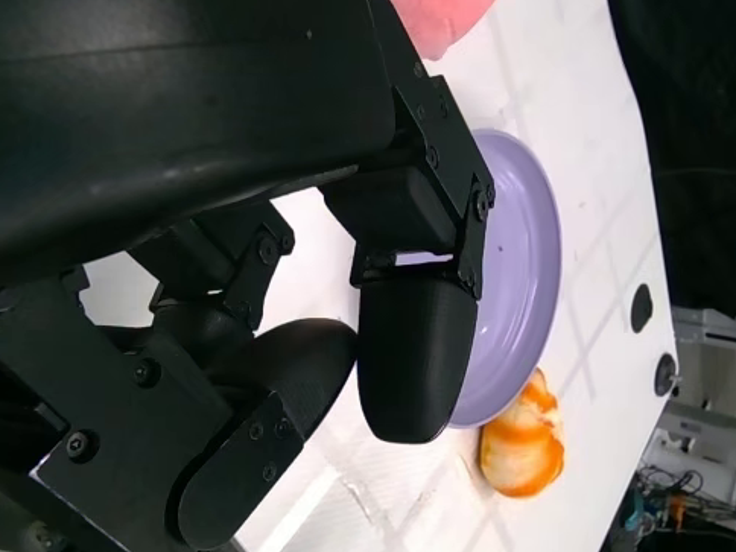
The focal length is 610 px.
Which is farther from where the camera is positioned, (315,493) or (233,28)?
(315,493)

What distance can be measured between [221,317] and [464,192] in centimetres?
5.9

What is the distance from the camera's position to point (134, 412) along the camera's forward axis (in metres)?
0.083

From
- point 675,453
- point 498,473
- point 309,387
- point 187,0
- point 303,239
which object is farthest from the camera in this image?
point 675,453

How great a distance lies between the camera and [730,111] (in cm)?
79.8

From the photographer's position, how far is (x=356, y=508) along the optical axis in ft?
1.216

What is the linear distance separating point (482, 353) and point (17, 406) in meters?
0.388

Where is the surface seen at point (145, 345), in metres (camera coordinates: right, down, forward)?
(-0.031, 0.010, 0.086)

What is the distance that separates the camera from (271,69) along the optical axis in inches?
3.00

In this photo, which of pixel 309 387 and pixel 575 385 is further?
pixel 575 385

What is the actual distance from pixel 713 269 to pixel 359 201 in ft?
3.240

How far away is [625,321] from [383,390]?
593mm

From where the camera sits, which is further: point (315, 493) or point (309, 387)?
point (315, 493)

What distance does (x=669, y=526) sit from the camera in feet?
8.363

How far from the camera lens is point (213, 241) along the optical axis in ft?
0.400

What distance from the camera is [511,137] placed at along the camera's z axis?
1.347ft

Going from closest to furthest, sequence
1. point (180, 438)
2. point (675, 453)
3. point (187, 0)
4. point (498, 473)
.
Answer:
point (187, 0)
point (180, 438)
point (498, 473)
point (675, 453)

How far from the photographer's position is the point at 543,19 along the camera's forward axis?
18.42 inches

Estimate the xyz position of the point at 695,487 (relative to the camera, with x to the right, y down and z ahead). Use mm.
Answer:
(1477, 953, 2572)

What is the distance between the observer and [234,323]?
0.123 metres

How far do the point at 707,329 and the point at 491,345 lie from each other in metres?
0.784

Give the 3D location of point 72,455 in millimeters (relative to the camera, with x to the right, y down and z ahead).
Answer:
(-37, 22, 76)

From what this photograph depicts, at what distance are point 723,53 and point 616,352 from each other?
0.435 m
